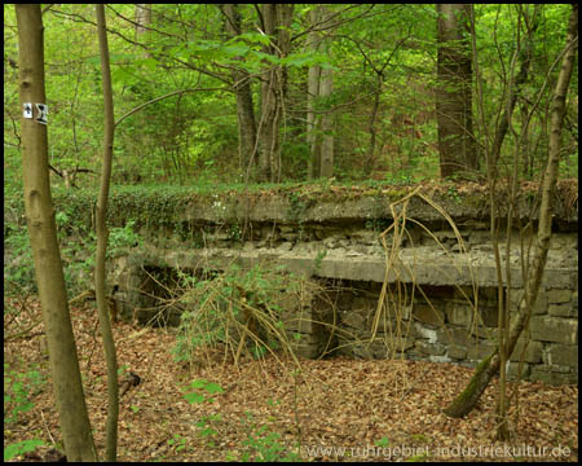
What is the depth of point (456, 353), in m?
5.020
